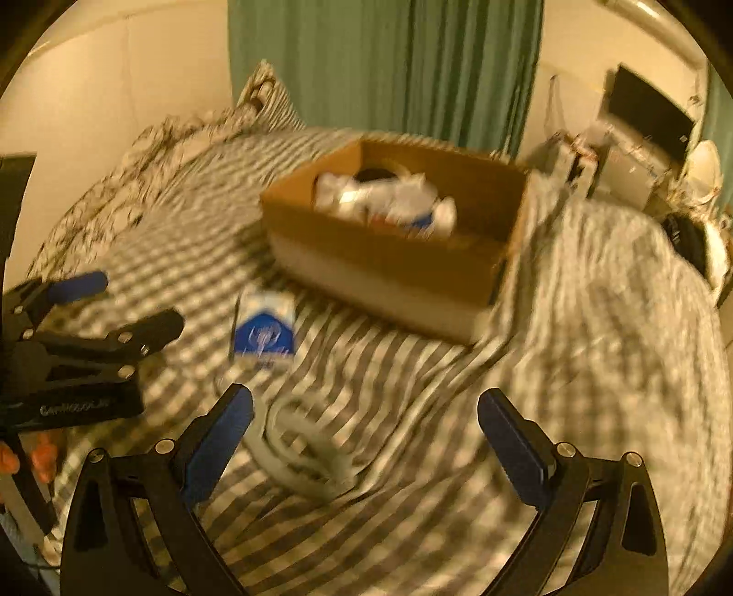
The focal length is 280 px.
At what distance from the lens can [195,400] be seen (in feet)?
0.596

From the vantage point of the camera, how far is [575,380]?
16.2 centimetres

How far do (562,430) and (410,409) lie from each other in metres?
0.109

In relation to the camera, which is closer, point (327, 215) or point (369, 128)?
point (327, 215)

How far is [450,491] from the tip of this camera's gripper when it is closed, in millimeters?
82

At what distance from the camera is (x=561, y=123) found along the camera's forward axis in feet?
4.322

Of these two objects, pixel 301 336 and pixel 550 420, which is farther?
pixel 301 336

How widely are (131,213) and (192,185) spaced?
0.524 ft

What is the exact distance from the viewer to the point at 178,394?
176 millimetres

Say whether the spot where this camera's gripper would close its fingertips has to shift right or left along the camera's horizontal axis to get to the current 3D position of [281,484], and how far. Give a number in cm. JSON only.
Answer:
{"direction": "left", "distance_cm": 6.0}

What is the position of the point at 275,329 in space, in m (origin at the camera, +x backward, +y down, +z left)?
(-0.239, 0.019, 0.079)

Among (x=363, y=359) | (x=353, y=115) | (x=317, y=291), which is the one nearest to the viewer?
(x=363, y=359)

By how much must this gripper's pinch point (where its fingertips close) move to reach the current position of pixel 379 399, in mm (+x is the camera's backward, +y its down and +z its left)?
(-79, 33, -9)

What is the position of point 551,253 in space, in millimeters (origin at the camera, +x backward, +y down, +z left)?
(-278, -64, -219)

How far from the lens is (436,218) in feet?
0.994

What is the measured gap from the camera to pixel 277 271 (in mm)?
308

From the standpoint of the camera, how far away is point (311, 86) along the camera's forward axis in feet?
3.104

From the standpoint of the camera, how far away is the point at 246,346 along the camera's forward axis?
0.222 meters

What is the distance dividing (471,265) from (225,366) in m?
0.210

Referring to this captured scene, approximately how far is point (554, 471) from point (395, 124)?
2.327m

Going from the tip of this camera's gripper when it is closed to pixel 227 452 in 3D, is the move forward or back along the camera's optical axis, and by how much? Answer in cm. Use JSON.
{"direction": "back", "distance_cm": 4.9}

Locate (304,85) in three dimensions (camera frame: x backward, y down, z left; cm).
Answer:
(-90.8, -94.9, 26.1)

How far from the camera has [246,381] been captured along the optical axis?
22.4 centimetres

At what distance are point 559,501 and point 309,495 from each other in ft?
0.528

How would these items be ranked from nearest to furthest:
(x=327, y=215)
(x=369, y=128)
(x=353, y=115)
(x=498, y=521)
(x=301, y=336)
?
(x=498, y=521), (x=327, y=215), (x=301, y=336), (x=353, y=115), (x=369, y=128)

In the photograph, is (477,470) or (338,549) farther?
(477,470)

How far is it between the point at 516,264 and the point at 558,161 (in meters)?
1.567
